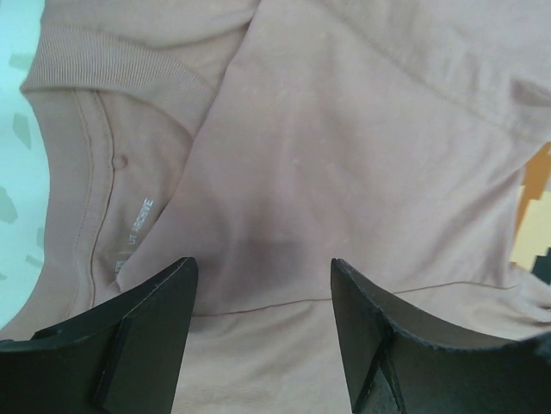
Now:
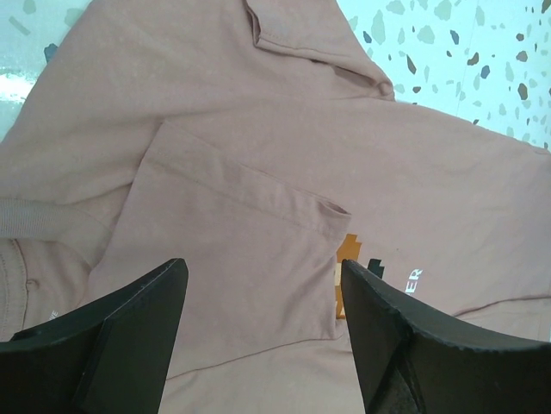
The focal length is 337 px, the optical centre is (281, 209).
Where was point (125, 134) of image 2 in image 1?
hidden
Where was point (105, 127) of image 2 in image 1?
hidden
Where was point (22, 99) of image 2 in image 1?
hidden
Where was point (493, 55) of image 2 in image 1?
out of view
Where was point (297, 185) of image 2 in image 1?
hidden
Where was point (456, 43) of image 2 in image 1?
out of view
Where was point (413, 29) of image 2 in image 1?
out of view
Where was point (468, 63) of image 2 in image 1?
out of view
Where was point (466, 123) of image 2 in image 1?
out of view
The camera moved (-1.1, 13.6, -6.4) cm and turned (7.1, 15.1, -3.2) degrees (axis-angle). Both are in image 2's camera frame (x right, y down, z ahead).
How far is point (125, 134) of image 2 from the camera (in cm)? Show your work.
In image 1: hidden, so can't triangulate
Depth by eye ≈ 21.2 cm
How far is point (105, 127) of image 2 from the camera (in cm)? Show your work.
In image 1: hidden, so can't triangulate
Depth by eye ≈ 20.7 cm
